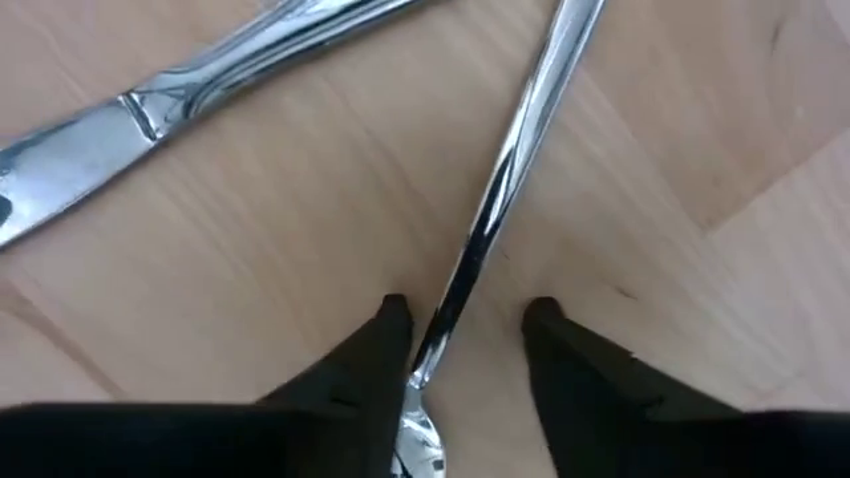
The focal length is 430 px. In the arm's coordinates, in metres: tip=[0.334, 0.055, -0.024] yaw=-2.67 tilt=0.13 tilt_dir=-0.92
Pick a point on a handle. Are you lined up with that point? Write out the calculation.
Handle: at (444, 327)
Going straight down, the gripper lands at: (469, 314)
Gap right in the image ≈ -0.007 m
Gap up in the image ≈ 0.005 m (as if seen from straight overhead; perspective puts the point's pixel below the landing spot)
Image right, in the arm's axes = (cos(yaw), sin(yaw)) = (cos(-2.67), sin(-2.67)) = (-0.891, -0.454)
Image up, in the arm's axes = (-sin(yaw), cos(yaw)) = (0.454, -0.891)
Move = gap right × image right + gap up × image up = -0.007 × (-0.891, -0.454) + 0.005 × (0.454, -0.891) = (0.009, -0.001) m
Target = tip + move = (0.334, 0.055) + (0.009, -0.001) = (0.343, 0.054) m
Distance to move = √(0.009² + (-0.001)²) = 0.009 m
Lined up (within 0.02 m)? 0.009 < 0.02, so yes
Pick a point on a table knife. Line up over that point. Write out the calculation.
Table knife: at (133, 113)
Going straight down, the gripper lands at: (469, 314)
Gap right in the image ≈ -0.067 m
Gap up in the image ≈ 0.049 m
Image right, in the arm's axes = (cos(yaw), sin(yaw)) = (cos(-2.67), sin(-2.67)) = (-0.891, -0.454)
Image up, in the arm's axes = (-sin(yaw), cos(yaw)) = (0.454, -0.891)
Move = gap right × image right + gap up × image up = -0.067 × (-0.891, -0.454) + 0.049 × (0.454, -0.891) = (0.082, -0.013) m
Target = tip + move = (0.334, 0.055) + (0.082, -0.013) = (0.416, 0.042) m
Distance to move = √(0.082² + (-0.013)²) = 0.083 m
Lined up before the move (within 0.02 m)? 0.083 ≥ 0.02, so no
